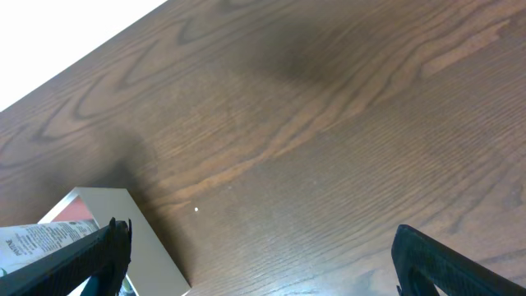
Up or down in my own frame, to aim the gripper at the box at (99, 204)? down
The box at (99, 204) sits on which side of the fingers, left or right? left
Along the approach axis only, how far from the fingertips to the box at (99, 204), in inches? 8.6 inches
